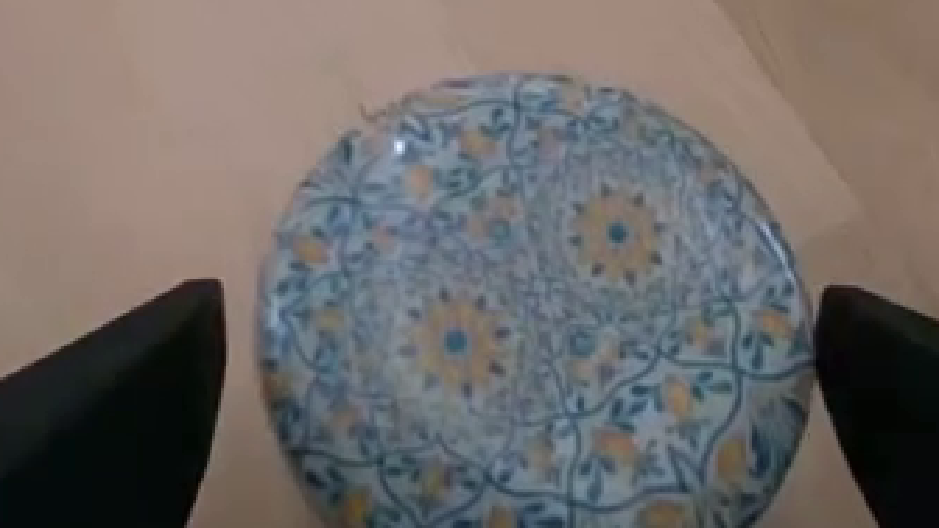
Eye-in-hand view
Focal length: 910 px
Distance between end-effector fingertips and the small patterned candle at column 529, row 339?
My estimate: 9 mm.
